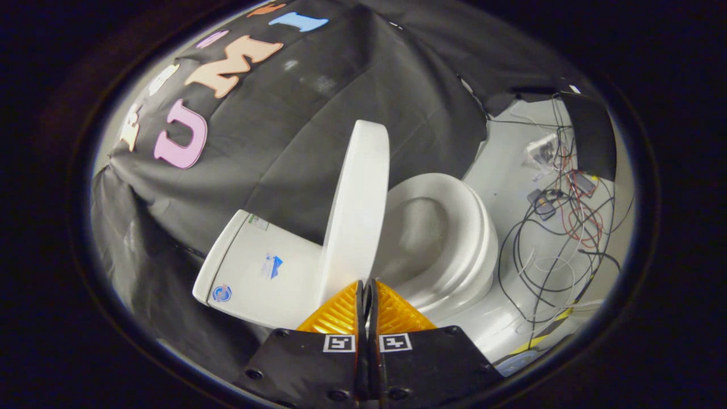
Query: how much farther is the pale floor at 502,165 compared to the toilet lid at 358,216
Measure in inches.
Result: 20.7 in
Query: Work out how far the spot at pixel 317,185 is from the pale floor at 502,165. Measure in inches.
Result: 32.0 in
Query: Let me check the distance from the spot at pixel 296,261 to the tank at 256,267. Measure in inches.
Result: 4.8 in
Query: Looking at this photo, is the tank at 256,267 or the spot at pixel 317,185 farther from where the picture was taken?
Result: the spot at pixel 317,185
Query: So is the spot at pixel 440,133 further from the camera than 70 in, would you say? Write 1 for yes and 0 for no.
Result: 0
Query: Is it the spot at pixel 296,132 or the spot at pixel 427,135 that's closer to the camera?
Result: the spot at pixel 296,132
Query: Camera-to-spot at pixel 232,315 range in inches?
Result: 9.8 in
